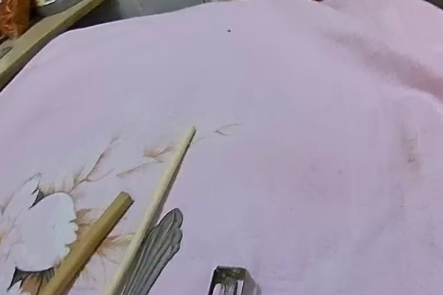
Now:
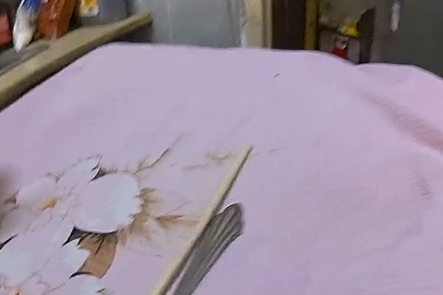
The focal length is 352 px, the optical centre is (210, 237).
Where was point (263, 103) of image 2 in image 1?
[212, 69]
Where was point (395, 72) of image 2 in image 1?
[371, 1]
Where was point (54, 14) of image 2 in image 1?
[10, 13]
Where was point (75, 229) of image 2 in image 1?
[17, 270]
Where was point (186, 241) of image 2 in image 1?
[119, 268]
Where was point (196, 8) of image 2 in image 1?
out of view
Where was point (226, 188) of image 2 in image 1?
[164, 190]
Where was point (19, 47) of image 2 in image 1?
out of view
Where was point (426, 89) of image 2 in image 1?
[407, 16]
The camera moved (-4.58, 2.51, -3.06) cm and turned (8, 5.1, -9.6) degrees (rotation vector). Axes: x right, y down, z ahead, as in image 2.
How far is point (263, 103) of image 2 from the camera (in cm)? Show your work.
In image 1: (212, 69)
Lens distortion: too large to triangulate
Depth by eye ≈ 27.1 cm
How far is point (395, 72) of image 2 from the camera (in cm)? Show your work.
In image 1: (371, 1)
Lens distortion: too large to triangulate
Depth by eye ≈ 29.1 cm
